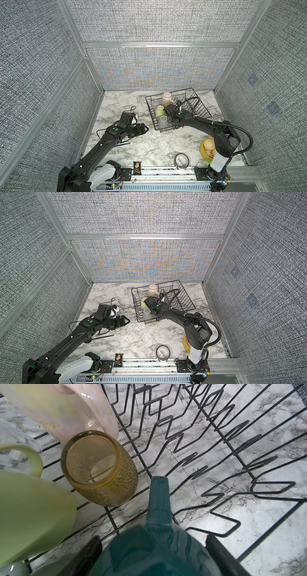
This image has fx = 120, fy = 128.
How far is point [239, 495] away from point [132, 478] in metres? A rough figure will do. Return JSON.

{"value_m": 0.19}

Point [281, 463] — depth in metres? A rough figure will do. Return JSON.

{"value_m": 0.24}

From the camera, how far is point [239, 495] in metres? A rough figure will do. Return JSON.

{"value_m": 0.22}

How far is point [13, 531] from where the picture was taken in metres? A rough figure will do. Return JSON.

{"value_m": 0.09}

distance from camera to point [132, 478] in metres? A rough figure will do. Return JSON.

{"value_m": 0.15}

